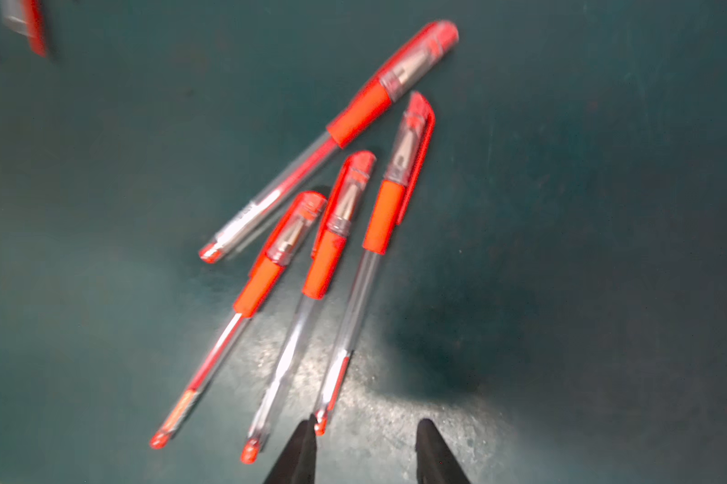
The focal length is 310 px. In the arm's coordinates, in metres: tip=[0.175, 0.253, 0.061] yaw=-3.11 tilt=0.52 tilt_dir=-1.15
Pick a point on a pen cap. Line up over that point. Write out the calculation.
Pen cap: at (403, 70)
Where the gripper would land: (383, 383)
Offset right in the picture: about 0.009 m
Offset up in the picture: about 0.130 m
Picture right, in the arm's axes = (cos(yaw), sin(yaw)) = (cos(-3.11), sin(-3.11)) = (-1.000, -0.032)
Picture up, in the arm's axes = (-sin(yaw), cos(yaw)) = (0.032, -1.000)
Move = offset right * picture right + offset up * picture up = 0.009 * (-1.000, -0.032) + 0.130 * (0.032, -1.000) = (-0.005, -0.130) m
New position = tip + move = (0.175, 0.253) + (-0.005, -0.130) = (0.170, 0.123) m
Distance to move = sqrt((-0.005)^2 + (-0.130)^2) = 0.130 m
Lined up before moving (within 0.02 m)? 0.130 >= 0.02, so no
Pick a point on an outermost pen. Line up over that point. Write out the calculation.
Outermost pen: at (285, 241)
Where the gripper would land: (383, 383)
Offset right in the picture: about -0.045 m
Offset up in the picture: about 0.061 m
Picture right, in the arm's axes = (cos(yaw), sin(yaw)) = (cos(-3.11), sin(-3.11)) = (-1.000, -0.032)
Picture up, in the arm's axes = (-sin(yaw), cos(yaw)) = (0.032, -1.000)
Move = offset right * picture right + offset up * picture up = -0.045 * (-1.000, -0.032) + 0.061 * (0.032, -1.000) = (0.047, -0.060) m
New position = tip + move = (0.175, 0.253) + (0.047, -0.060) = (0.222, 0.193) m
Distance to move = sqrt(0.047^2 + (-0.060)^2) = 0.076 m
Lined up before moving (within 0.02 m)? 0.076 >= 0.02, so no
